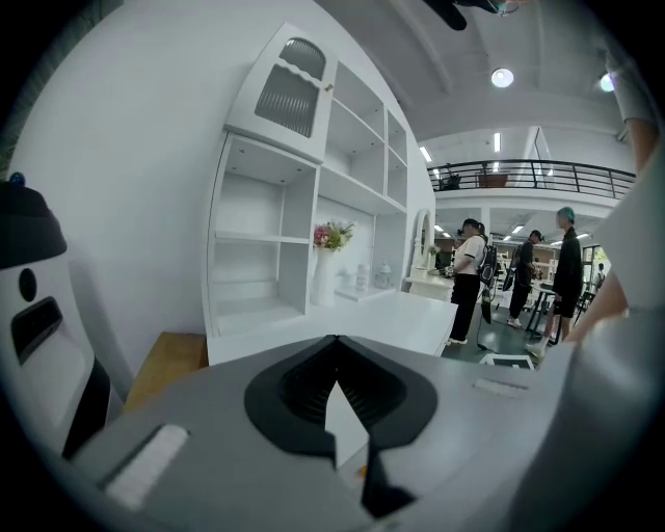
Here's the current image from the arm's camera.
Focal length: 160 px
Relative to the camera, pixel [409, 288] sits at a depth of 156.8cm.
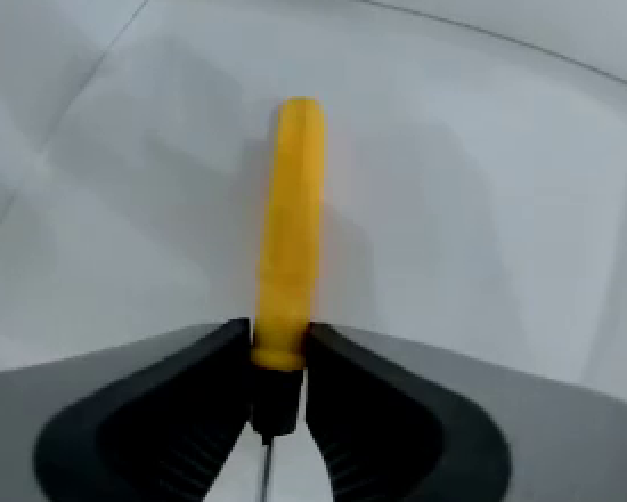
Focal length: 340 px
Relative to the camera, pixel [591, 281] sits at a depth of 10.6cm.
